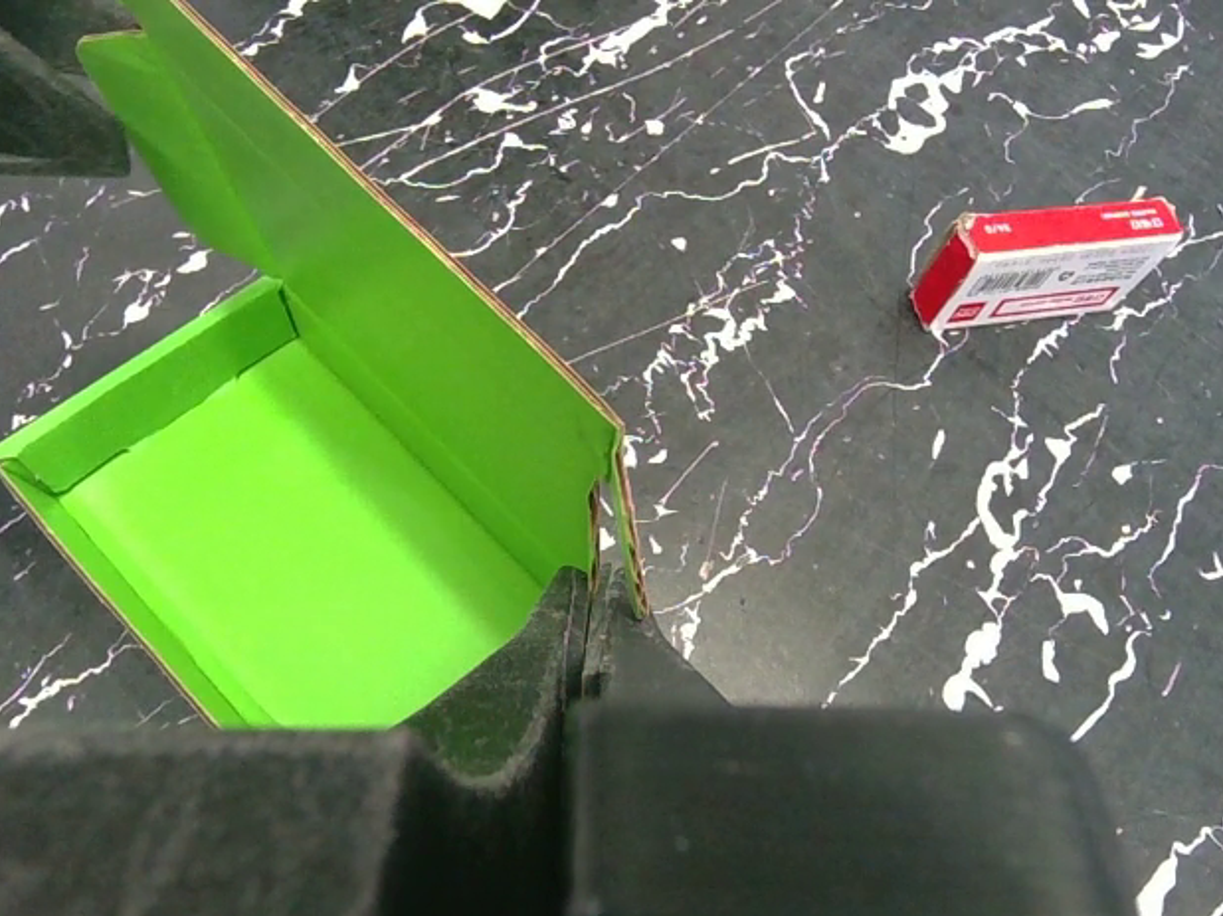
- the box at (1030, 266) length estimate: 7.4 cm
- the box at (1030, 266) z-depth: 24.9 cm
